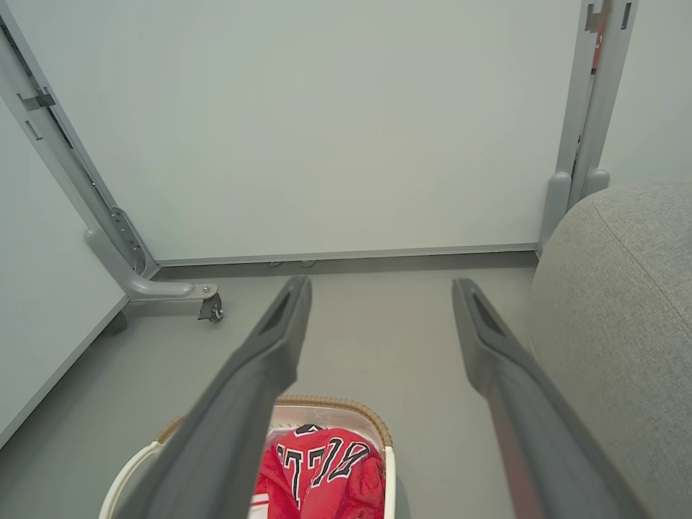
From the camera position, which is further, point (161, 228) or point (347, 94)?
point (161, 228)

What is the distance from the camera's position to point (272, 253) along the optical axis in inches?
33.75

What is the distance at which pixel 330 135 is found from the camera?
0.664 m

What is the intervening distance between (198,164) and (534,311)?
0.683 m

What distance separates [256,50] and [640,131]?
672mm

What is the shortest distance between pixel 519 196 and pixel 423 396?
42.0 centimetres

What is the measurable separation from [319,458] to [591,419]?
28.3 centimetres

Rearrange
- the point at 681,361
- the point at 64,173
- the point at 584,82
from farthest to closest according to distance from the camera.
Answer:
the point at 64,173 > the point at 584,82 > the point at 681,361

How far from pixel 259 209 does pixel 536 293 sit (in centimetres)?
57.4

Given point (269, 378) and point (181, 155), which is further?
point (181, 155)

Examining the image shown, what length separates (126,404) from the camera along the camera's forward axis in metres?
0.686

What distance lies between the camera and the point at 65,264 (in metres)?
0.690

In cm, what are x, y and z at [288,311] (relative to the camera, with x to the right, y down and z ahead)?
(-1.5, 1.4, 9.5)

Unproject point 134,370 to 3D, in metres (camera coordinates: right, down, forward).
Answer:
(-0.437, 0.229, 0.752)

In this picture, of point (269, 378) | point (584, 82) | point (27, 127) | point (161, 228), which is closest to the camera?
point (269, 378)

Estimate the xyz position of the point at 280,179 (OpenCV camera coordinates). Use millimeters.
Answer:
(-134, -165, 735)

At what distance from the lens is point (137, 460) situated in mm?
411

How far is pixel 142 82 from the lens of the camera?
2.174ft

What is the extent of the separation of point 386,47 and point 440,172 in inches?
9.34

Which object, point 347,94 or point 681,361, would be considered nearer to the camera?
point 681,361

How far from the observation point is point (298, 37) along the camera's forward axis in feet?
1.890

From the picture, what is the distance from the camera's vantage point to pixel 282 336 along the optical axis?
8.6 cm

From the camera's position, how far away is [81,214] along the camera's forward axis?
0.723m
